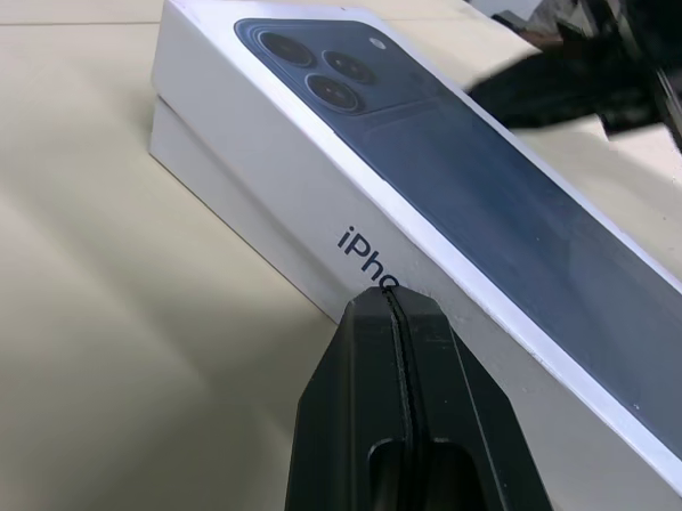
the surface at (115, 382)-the surface at (487, 124) closer to camera = surface at (115, 382)
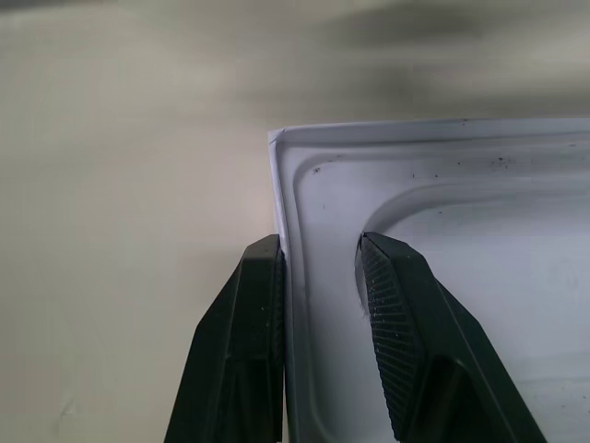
the surface at (336, 399)-the surface at (482, 146) closer to camera = surface at (336, 399)
